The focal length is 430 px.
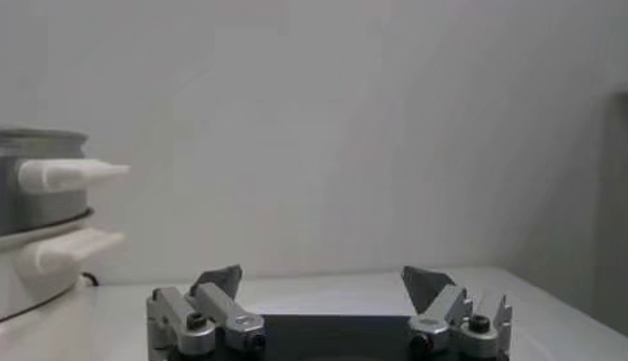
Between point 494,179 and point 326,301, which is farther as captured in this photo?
point 494,179

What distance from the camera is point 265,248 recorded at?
0.691 meters

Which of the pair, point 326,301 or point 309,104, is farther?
point 309,104

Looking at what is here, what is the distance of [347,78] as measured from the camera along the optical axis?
0.670 metres

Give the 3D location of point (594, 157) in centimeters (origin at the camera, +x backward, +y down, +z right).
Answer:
(-71.7, -3.9, 46.7)

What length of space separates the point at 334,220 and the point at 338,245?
42 millimetres

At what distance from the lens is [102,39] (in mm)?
636

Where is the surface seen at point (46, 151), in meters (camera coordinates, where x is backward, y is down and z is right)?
(-0.317, -0.022, -0.204)

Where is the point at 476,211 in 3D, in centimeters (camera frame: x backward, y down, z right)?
(-71.2, 5.1, 26.8)

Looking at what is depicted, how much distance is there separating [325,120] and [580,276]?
1.690 ft

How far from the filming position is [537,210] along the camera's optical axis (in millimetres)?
720

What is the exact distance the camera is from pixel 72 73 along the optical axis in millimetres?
638

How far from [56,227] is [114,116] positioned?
1.217ft

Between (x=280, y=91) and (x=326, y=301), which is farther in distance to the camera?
(x=280, y=91)

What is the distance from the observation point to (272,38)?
25.74 inches

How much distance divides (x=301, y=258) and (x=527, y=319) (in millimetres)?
335

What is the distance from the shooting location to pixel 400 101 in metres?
0.680

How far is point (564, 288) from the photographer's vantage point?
0.742 metres

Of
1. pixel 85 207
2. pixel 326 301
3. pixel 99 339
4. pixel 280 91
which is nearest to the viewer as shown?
pixel 85 207

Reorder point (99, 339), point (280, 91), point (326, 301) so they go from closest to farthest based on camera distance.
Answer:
point (99, 339), point (326, 301), point (280, 91)

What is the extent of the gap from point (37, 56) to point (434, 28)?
24.21 inches

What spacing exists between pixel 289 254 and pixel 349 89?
282mm

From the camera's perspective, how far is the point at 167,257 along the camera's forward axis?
2.234 ft
